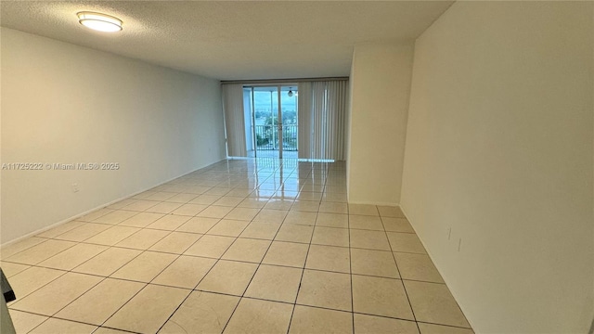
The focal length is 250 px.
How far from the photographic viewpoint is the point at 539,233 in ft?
3.32

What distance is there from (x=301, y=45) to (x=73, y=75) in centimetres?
287

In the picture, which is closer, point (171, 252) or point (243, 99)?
point (171, 252)

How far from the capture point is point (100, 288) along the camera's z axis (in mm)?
1904

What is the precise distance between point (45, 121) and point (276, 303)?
10.7 ft

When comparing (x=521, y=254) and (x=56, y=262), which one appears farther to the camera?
(x=56, y=262)

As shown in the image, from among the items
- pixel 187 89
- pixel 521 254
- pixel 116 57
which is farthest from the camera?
pixel 187 89

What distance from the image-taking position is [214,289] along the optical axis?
1.88 metres

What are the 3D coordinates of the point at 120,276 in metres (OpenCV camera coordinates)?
(-1.47, 0.91, 2.04)

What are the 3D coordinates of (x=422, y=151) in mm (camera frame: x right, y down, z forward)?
(1308, -159, 2549)

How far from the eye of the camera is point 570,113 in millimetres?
886

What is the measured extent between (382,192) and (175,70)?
4.53 meters

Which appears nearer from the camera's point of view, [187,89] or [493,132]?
[493,132]

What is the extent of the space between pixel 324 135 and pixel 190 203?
4032 millimetres

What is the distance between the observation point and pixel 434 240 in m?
2.19

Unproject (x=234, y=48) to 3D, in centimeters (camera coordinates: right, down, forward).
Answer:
(-85, -160, 331)

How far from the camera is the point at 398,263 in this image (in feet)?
7.20

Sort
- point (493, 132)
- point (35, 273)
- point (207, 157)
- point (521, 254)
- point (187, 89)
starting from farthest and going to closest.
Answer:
1. point (207, 157)
2. point (187, 89)
3. point (35, 273)
4. point (493, 132)
5. point (521, 254)

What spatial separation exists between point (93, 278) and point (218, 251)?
98 cm

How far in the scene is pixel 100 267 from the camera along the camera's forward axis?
7.04 ft

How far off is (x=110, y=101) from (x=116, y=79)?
1.15 feet

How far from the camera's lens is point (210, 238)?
2621 mm

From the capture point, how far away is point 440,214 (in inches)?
82.4
